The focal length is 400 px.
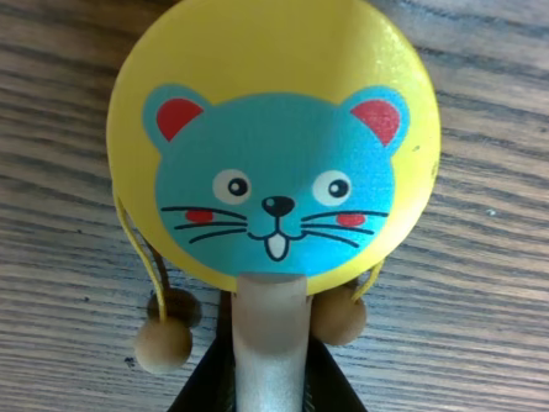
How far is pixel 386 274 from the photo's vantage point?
3.25 inches

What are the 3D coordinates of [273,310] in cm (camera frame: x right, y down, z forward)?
(0.0, 1.8, 6.9)

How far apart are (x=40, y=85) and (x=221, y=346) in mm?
60

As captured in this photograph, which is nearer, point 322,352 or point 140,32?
point 140,32

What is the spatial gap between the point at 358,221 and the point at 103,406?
0.299 ft

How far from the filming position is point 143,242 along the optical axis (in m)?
0.079

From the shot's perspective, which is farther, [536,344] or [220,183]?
[536,344]

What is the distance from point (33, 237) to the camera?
0.079m

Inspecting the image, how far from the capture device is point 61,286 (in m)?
0.086

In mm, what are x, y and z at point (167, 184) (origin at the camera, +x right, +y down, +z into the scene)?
(-16, -3, 61)

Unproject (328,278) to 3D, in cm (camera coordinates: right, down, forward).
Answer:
(0.9, 1.2, 6.9)

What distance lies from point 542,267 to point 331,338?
0.149 feet

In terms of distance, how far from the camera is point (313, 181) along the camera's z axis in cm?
6.0

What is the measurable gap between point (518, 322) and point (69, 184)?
0.099m

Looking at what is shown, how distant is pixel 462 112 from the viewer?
0.214ft

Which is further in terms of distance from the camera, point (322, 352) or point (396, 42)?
point (322, 352)

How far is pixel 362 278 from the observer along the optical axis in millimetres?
82

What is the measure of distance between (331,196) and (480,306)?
0.165 ft

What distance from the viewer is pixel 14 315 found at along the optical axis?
3.56 inches

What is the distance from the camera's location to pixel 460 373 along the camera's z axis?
9.8 cm

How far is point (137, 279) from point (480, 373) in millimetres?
85
